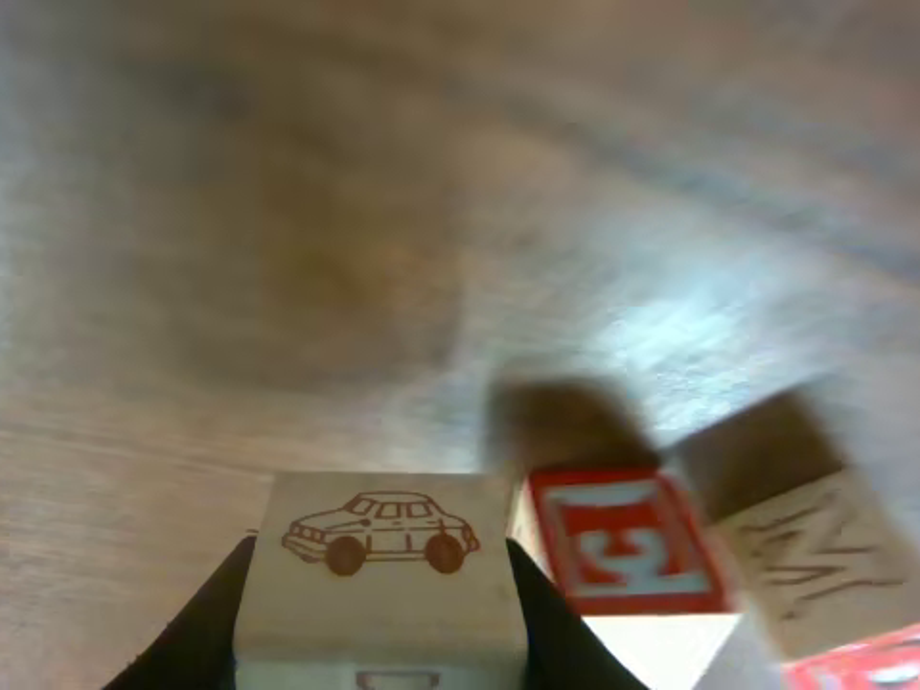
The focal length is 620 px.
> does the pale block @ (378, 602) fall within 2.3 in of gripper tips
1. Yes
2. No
1
